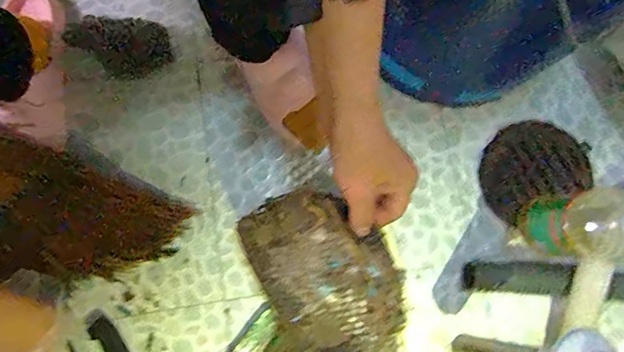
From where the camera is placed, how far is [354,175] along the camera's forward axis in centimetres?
34.7

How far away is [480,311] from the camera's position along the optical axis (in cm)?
52.8

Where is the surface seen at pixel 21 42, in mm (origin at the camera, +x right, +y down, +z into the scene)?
(-329, -151, 480)

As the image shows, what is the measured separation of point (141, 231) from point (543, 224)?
0.460 meters

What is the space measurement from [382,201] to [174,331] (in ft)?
0.983

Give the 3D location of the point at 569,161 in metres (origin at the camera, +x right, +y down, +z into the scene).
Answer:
(0.300, -0.018, 0.535)

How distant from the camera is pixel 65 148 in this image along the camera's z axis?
1.664ft

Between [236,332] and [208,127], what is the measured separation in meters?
0.245

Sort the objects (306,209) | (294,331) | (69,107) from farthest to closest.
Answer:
(69,107)
(294,331)
(306,209)

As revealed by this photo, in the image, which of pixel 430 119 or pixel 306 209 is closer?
pixel 306 209

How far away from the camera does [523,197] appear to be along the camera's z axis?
0.535 metres

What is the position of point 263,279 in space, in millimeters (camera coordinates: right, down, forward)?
(-46, 96, 425)

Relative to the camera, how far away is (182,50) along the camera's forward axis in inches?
22.22

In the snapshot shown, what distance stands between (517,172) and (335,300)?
282 mm

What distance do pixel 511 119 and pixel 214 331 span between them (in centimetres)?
43.4

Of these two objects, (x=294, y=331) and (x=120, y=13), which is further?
(x=120, y=13)

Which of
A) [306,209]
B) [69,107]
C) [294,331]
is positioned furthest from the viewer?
[69,107]

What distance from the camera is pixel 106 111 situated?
538 mm

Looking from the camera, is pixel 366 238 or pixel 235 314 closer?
pixel 366 238

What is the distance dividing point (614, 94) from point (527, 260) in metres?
0.233

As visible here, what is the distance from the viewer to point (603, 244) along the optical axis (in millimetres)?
459

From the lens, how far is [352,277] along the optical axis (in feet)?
1.332

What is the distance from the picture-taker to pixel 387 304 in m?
0.404
